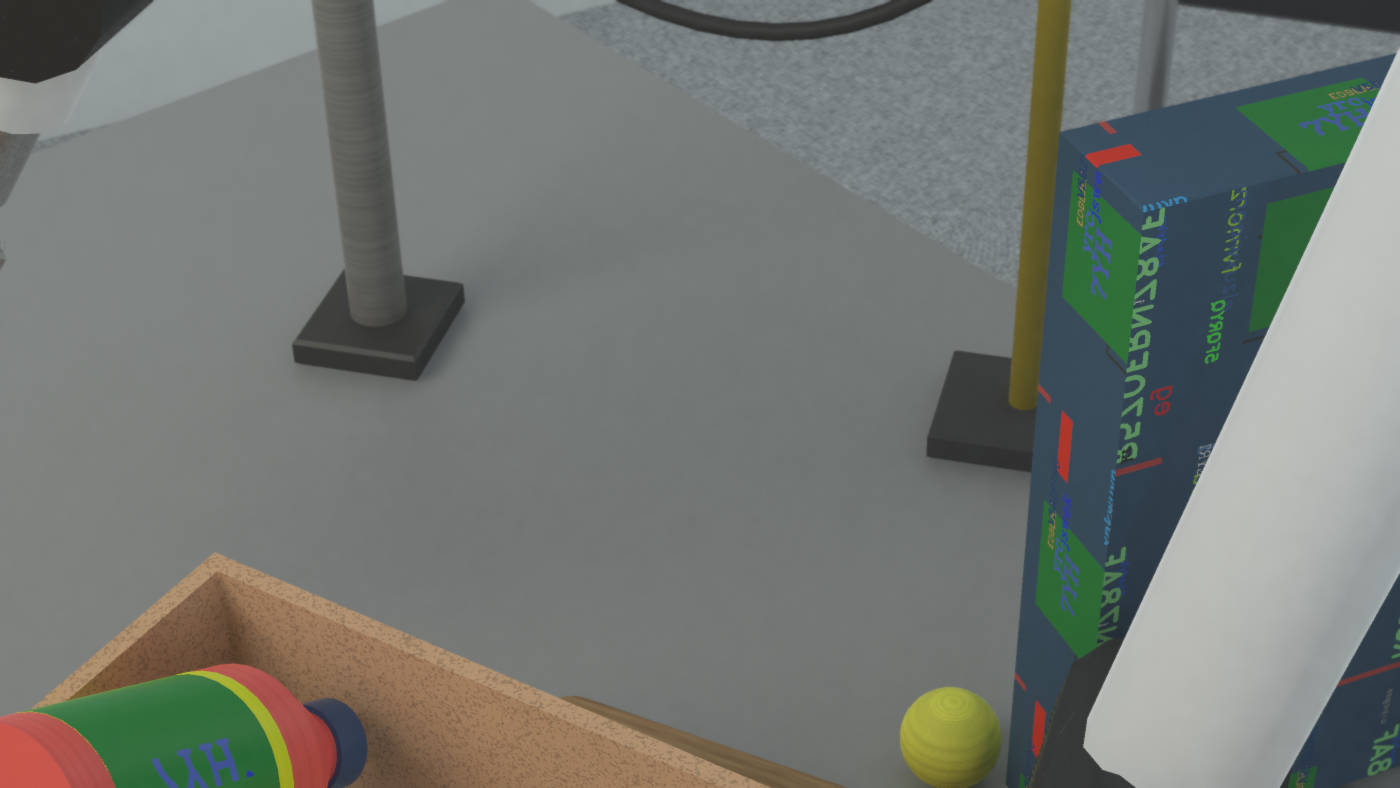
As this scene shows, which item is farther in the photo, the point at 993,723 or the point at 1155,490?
the point at 993,723

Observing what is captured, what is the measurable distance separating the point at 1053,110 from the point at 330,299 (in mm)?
388

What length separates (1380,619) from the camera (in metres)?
0.894

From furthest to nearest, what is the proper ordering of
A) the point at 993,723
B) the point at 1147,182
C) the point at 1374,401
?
the point at 993,723 → the point at 1147,182 → the point at 1374,401

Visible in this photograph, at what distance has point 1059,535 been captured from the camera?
846mm

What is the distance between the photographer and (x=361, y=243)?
116.0 cm

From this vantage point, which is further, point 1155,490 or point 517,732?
point 1155,490

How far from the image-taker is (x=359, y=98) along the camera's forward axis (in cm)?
111.4

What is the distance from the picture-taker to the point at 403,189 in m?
1.321

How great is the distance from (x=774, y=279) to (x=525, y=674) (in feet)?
1.032

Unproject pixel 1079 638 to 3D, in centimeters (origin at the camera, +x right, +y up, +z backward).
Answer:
(13.4, -8.6, -85.1)

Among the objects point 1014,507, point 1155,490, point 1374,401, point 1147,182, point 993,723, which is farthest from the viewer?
point 1014,507

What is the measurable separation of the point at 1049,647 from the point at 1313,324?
263 millimetres

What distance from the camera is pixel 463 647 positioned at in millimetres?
1022

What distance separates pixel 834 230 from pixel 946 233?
169.9 centimetres

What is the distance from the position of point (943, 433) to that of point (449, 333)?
0.262m

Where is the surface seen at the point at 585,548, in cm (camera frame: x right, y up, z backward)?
(-5.1, -6.9, -107.3)

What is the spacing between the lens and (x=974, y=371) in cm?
115.0

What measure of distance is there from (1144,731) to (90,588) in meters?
0.515

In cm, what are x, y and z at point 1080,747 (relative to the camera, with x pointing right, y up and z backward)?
(12.2, -11.3, -77.3)

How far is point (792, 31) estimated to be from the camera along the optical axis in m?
1.043

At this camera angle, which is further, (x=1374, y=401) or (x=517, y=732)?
(x=517, y=732)

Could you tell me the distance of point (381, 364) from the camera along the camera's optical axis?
117.4 centimetres
